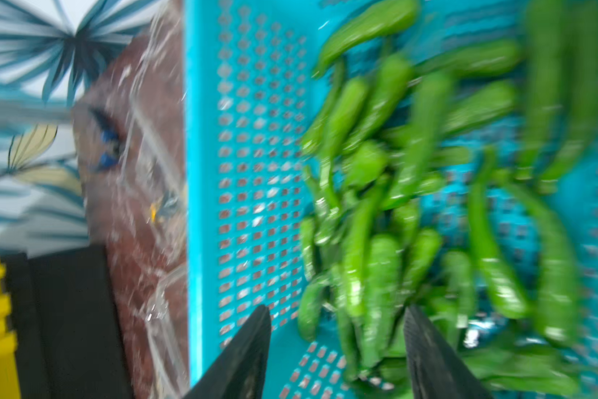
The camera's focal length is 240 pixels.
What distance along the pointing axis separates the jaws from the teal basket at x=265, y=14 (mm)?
174 mm
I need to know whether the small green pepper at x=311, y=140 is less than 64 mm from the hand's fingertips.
no
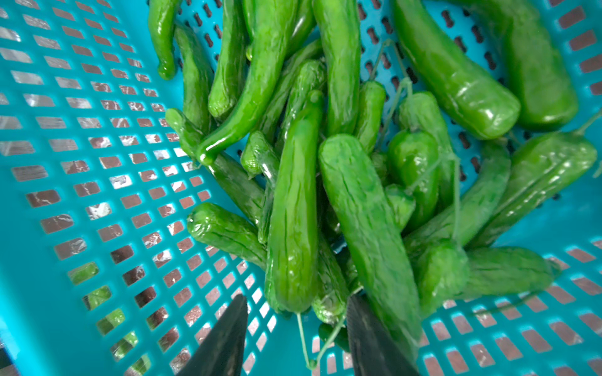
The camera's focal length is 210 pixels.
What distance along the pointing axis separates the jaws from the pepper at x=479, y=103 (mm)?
43 mm
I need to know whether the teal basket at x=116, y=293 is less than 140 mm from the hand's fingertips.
yes
